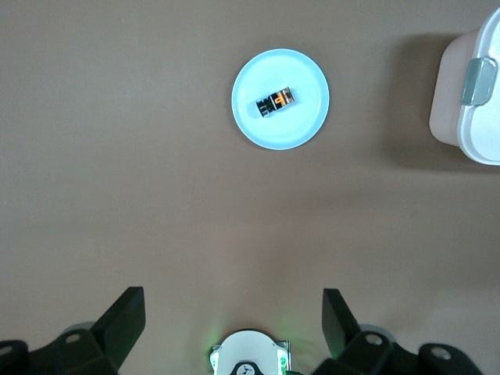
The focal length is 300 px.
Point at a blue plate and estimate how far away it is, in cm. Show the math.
Location: (276, 69)
Opposite edges: (280, 49), (280, 149)
Span in the image = 149 - 49 = 100 px
Physical span: about 18.5 cm
Distance = focal length * physical span / span in the image = 300 * 18.5 / 100 = 55.5 cm
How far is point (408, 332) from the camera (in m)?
0.728
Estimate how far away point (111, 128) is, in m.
0.611
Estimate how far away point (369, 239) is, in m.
0.666
